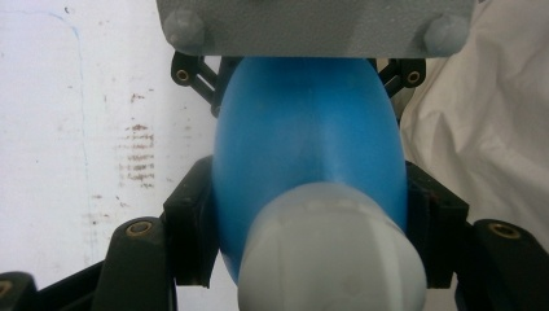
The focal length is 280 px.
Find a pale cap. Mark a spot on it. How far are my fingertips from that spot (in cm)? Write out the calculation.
Where the fingertips would meet: pixel (298, 174), depth ~ 11.4 cm
Pale cap: pixel (330, 255), depth ~ 5.1 cm
Ahead = object depth - fingertip depth = 5.1 - 11.4 = -6.3 cm
Right of the fingertips ~ 0.1 cm
Down from the fingertips ~ 1.1 cm
Total distance = sqrt(ahead**2 + right**2 + down**2) = sqrt((-6.3)**2 + 0.1**2 + 1.1**2) = 6.4 cm
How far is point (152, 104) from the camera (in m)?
0.320
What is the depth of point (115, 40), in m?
0.311
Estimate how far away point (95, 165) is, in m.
0.326
